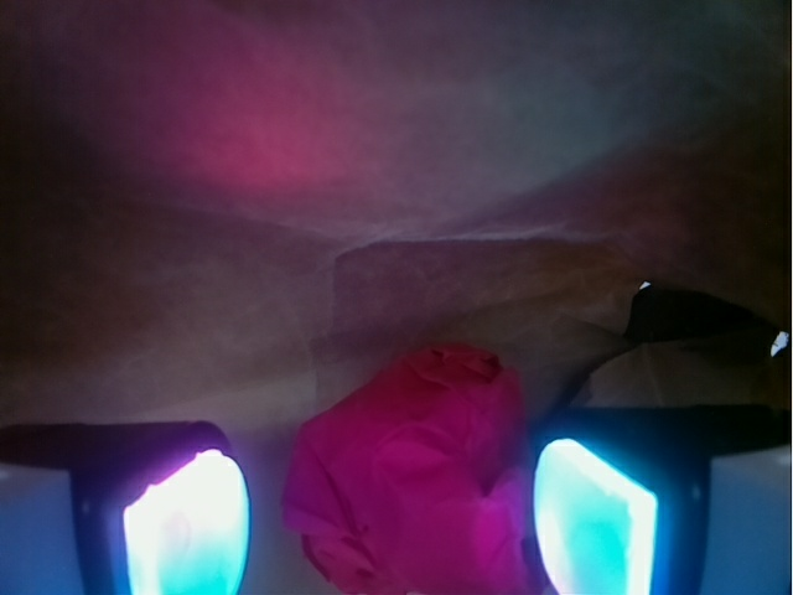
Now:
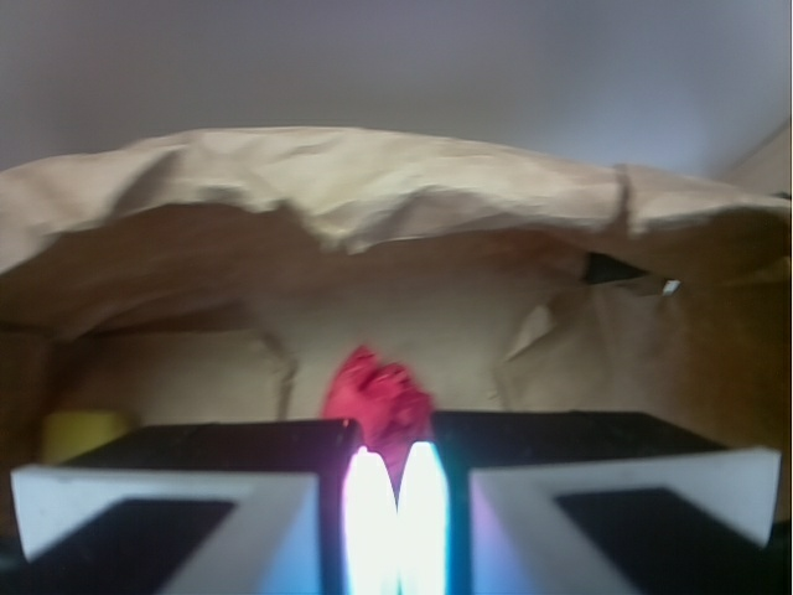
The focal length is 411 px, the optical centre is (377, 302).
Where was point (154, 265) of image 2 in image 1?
out of view
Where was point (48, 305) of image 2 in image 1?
out of view
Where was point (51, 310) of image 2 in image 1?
out of view
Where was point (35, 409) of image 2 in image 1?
out of view
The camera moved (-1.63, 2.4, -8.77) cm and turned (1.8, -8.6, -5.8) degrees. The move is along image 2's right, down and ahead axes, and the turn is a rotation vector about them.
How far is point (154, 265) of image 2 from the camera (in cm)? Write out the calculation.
Same point in image 1: out of view, so can't triangulate
Estimated depth ~ 15.9 cm
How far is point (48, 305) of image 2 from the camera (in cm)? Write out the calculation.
Same point in image 1: out of view, so can't triangulate
Estimated depth ~ 14.7 cm
